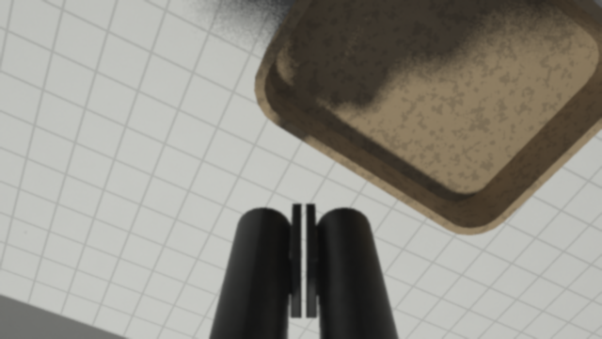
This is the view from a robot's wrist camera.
Question: gripper has to go left to reach pixel (96, 129)?
Answer: yes

Question: In the hand cam, gripper up or down to aim squarely at pixel (123, 233)? Reply in plain English.
Answer: Down, in the camera frame.

Question: What's the straight-line gap from fingertip to the tray at (440, 96)? Reply in plain English.
Answer: Estimated at 0.075 metres.

Question: From the wrist cam's point of view, where is pixel (411, 250) relative to the gripper's aim, horizontally and vertically? Reply in plain English.
Answer: I'd say 0.044 metres right and 0.051 metres down.

